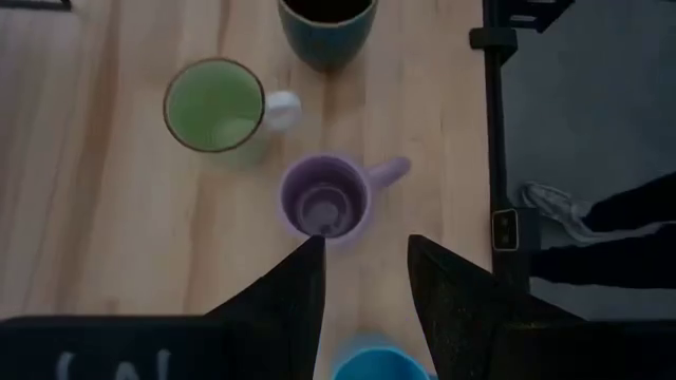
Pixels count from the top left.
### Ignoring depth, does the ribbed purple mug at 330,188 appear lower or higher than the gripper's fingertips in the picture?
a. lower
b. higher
b. higher

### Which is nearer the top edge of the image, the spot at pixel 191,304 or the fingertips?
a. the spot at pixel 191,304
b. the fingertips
b. the fingertips

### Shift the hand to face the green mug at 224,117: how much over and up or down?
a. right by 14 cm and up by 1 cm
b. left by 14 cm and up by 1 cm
b. left by 14 cm and up by 1 cm

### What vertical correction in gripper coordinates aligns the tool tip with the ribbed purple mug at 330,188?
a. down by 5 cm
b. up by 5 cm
a. down by 5 cm

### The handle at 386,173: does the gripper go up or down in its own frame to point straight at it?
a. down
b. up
a. down

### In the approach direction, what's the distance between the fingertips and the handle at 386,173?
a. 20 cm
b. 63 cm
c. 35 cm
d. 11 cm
a. 20 cm

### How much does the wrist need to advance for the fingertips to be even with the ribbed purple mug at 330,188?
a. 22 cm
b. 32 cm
a. 22 cm

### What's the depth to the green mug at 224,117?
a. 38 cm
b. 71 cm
a. 38 cm

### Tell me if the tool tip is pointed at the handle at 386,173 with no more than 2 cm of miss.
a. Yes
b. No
b. No

